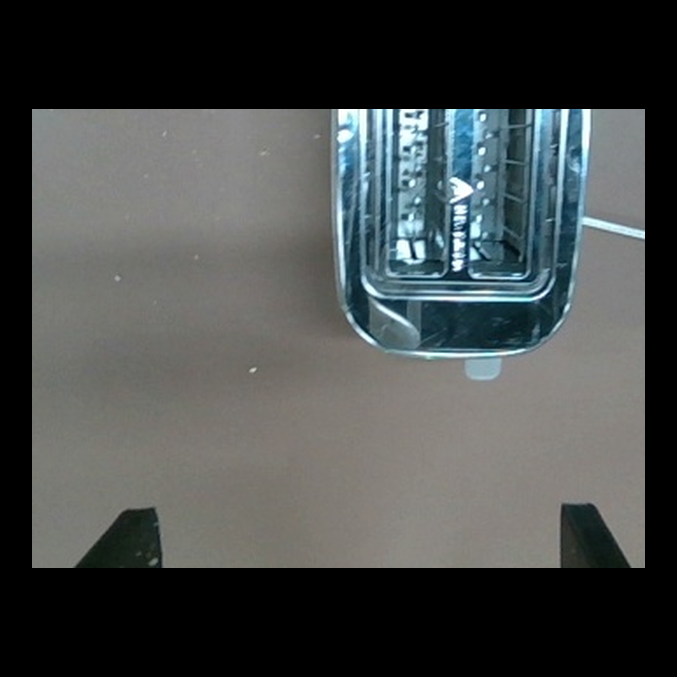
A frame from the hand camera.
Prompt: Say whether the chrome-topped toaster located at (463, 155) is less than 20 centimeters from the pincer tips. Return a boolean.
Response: false

